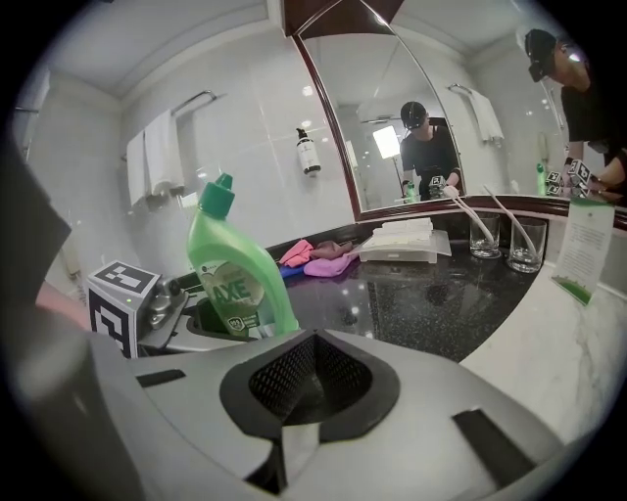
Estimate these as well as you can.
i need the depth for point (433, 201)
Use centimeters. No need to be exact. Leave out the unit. 38
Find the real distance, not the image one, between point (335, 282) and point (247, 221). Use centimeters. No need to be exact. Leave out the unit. 42
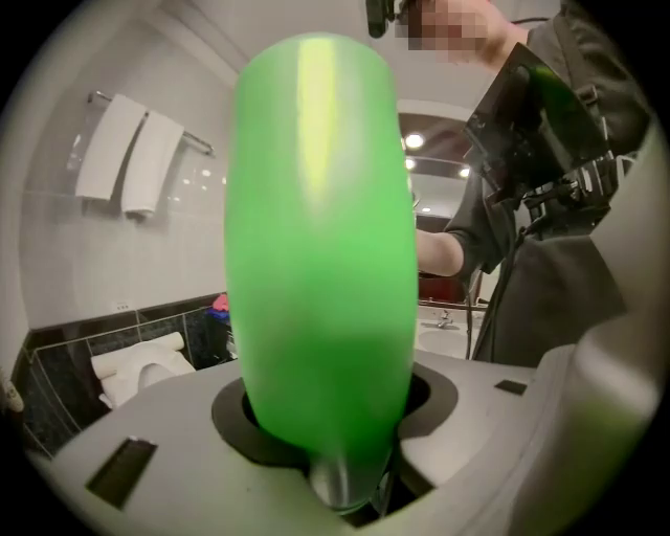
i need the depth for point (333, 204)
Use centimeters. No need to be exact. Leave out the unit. 4
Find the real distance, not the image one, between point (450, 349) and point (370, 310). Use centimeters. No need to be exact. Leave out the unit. 94
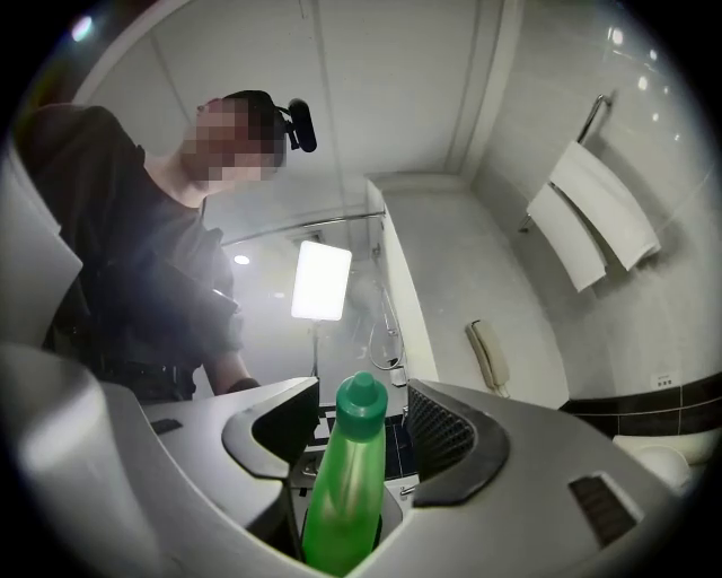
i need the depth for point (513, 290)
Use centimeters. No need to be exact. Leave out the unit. 57
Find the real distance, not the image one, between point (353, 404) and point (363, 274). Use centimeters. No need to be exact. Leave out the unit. 116
